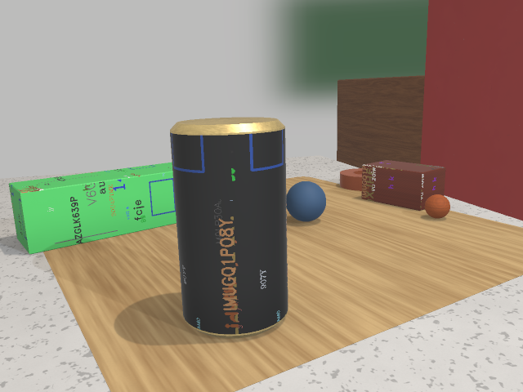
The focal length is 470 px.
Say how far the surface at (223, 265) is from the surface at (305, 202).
approximately 0.228 m
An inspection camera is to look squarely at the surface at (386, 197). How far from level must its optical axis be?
approximately 0°
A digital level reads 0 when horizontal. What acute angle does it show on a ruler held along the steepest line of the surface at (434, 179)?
approximately 90°
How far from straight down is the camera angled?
approximately 77°
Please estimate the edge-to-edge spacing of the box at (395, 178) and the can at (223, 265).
approximately 0.270 m
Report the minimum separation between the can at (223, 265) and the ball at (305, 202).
approximately 0.161 m
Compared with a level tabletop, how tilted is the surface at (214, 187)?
approximately 90°
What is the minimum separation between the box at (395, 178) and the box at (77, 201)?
approximately 0.178 m
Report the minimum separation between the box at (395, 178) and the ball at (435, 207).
approximately 0.017 m
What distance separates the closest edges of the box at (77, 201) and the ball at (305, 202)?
approximately 0.078 m
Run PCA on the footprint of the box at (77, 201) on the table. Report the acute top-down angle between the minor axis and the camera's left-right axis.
approximately 54°
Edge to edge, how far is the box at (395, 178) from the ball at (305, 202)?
approximately 0.096 m
